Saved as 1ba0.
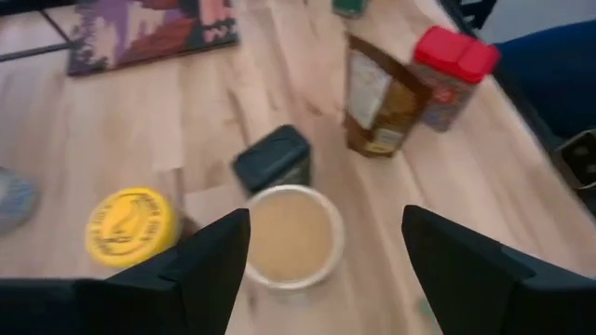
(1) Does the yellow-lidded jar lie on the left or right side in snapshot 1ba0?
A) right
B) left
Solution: B
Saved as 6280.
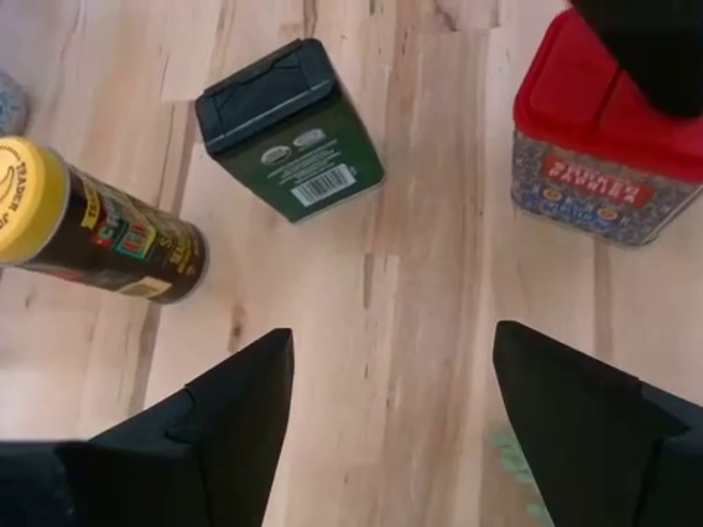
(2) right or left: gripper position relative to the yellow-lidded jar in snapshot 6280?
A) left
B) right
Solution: B
